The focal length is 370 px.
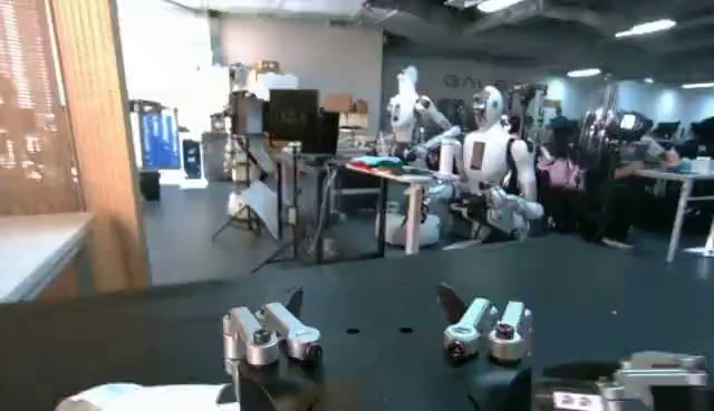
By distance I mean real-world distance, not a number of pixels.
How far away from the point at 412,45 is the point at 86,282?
7183mm

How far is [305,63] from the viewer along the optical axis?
23.373 ft

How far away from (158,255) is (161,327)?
108.65 inches

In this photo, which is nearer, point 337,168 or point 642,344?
point 642,344

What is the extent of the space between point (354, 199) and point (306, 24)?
432.1 centimetres

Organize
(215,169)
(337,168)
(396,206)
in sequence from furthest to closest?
(215,169)
(396,206)
(337,168)

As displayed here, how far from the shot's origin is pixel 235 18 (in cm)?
660.1

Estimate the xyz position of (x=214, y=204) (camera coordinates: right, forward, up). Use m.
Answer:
(-1.737, 4.569, 0.012)

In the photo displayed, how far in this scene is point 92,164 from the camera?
3.565 ft

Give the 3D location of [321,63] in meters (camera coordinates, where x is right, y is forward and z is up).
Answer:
(-0.641, 7.203, 2.795)

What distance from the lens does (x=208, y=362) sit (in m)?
0.419

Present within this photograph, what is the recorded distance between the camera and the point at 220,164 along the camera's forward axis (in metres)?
6.380

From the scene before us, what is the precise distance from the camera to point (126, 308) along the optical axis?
1.727ft

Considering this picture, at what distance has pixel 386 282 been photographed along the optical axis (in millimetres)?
640

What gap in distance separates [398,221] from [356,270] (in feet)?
8.168

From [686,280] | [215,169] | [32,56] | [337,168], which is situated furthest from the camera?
[215,169]

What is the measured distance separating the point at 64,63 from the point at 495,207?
1791 mm

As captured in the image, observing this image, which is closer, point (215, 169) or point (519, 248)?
point (519, 248)

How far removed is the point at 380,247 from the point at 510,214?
3.199 ft

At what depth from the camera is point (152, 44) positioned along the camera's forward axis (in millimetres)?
6266

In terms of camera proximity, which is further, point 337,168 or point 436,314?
point 337,168

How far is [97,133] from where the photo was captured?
100.4 centimetres

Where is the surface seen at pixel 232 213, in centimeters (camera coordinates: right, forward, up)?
(-125.4, 378.3, -8.2)
